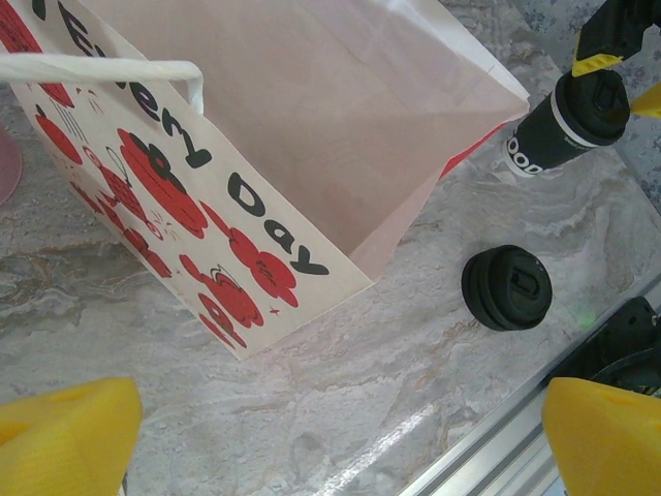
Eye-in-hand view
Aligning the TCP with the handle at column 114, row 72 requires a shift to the left.
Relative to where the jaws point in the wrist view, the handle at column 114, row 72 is 2.7 inches up.
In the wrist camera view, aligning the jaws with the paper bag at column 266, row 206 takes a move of 0.9 inches left and 1.2 inches up.
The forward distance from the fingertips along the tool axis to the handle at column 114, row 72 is 1.4 inches.
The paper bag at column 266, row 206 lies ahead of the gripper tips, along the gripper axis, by 1.8 inches.
